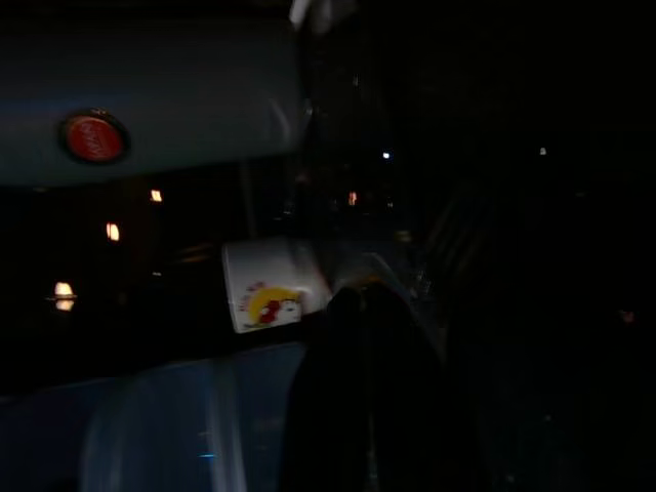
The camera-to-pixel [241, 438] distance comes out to 36.7 cm.
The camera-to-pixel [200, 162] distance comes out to 35.8 cm.
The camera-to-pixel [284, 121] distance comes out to 34.2 cm.
